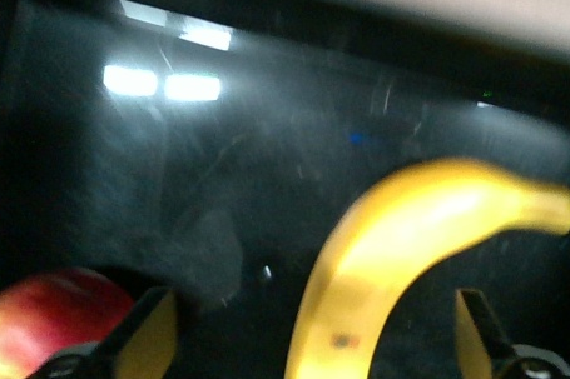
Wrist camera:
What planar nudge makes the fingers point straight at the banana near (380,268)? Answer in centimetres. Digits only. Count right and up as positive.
(2.4, 0.8)
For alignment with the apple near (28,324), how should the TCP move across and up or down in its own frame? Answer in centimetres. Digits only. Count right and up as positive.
(-10.8, -1.0)
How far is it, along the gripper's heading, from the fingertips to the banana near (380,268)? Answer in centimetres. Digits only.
2.6
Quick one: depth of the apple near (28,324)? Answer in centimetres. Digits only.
17.9
